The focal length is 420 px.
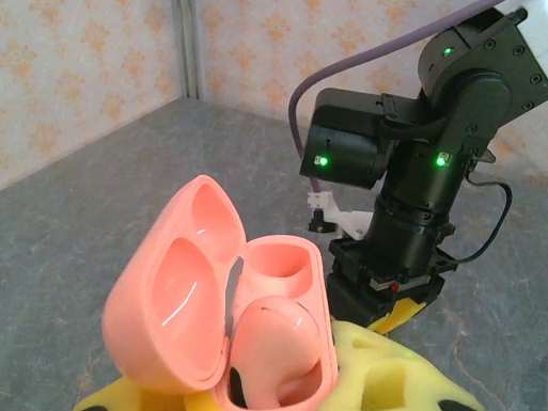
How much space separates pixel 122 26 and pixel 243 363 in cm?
78.5

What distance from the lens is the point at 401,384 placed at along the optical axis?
0.229 ft

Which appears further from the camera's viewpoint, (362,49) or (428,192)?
(362,49)

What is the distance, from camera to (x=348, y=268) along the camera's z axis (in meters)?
0.351

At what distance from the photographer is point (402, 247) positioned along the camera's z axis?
1.096 ft

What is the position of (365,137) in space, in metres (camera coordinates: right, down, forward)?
(0.067, -0.050, 0.307)

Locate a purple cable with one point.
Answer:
(348, 63)

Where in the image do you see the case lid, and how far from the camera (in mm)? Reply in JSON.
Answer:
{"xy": [172, 294], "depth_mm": 71}

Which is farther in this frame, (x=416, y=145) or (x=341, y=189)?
(x=341, y=189)

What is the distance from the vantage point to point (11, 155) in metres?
0.615

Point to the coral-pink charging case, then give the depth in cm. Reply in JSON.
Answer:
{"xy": [271, 272], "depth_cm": 11.0}

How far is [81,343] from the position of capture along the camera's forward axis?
0.400 m

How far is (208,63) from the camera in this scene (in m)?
0.878

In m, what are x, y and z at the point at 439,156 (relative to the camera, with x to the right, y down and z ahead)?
(0.115, -0.034, 0.292)

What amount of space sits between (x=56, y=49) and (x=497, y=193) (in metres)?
0.697

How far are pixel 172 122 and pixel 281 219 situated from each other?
0.354 m

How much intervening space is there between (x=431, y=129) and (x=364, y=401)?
9.52 inches

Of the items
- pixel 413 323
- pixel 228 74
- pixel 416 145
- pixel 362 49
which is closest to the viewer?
pixel 416 145

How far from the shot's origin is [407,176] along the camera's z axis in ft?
1.027

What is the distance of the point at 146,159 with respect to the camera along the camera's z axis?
677 mm
